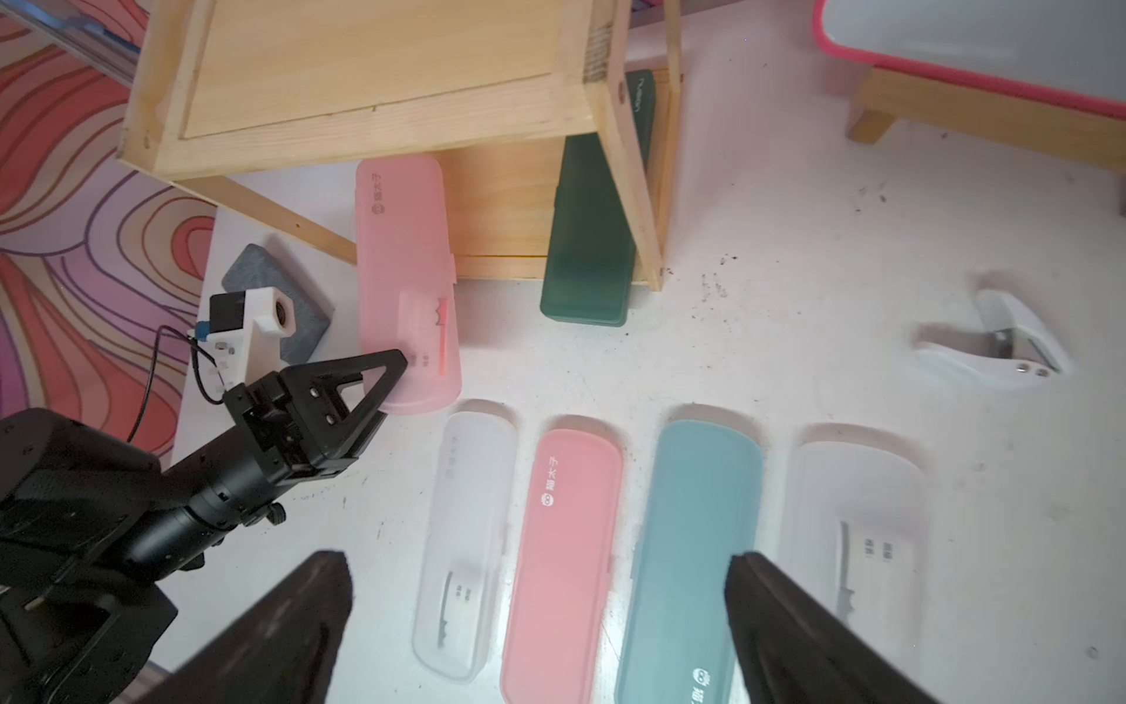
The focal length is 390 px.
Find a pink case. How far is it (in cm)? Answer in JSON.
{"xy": [560, 588], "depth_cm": 32.4}
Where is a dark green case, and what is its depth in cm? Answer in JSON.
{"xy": [592, 250], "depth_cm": 31.7}
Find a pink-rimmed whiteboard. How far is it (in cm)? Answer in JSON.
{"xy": [967, 37], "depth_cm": 23.0}
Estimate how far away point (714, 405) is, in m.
0.315
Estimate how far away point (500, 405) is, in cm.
38.3
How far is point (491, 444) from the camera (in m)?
0.379
